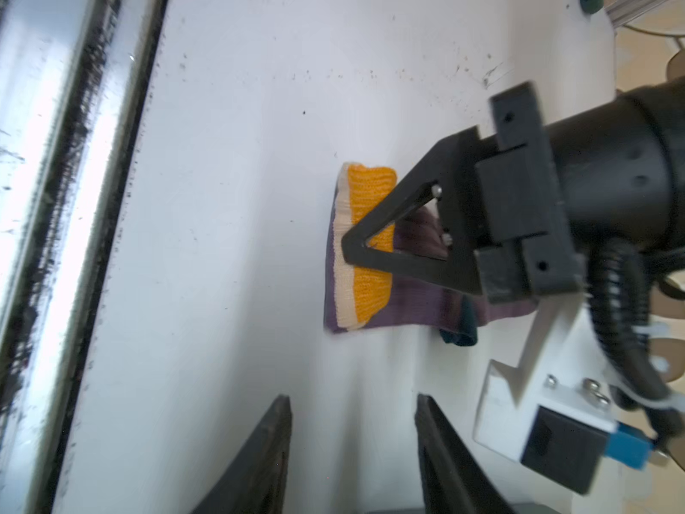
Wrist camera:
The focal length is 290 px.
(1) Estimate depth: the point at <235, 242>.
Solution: It's about 0.153 meters away.
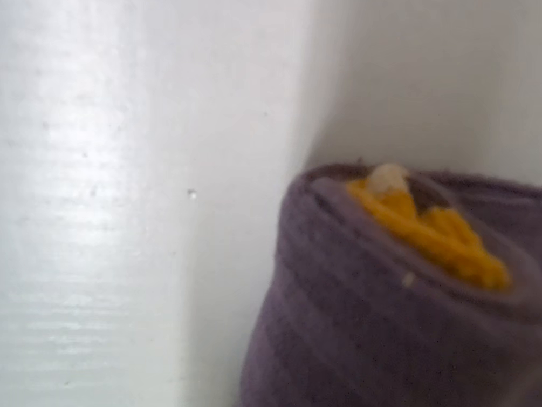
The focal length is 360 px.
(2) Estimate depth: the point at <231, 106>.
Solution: It's about 0.074 meters away.
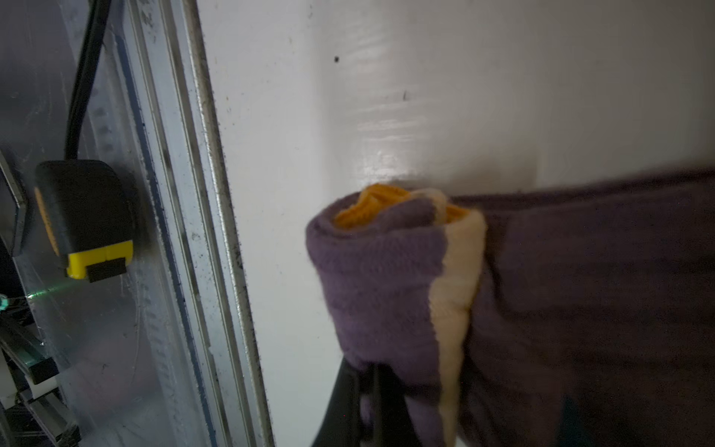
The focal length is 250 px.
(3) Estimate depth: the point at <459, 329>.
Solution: It's about 0.074 meters away.
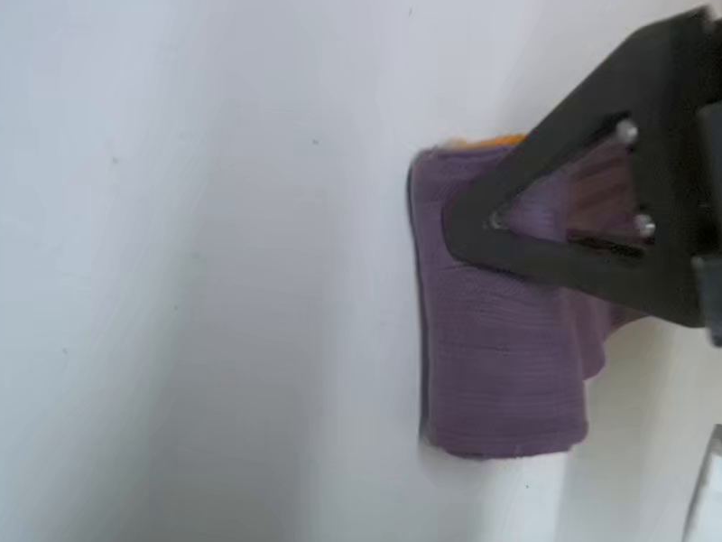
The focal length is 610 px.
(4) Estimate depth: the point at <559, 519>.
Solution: It's about 0.240 meters away.
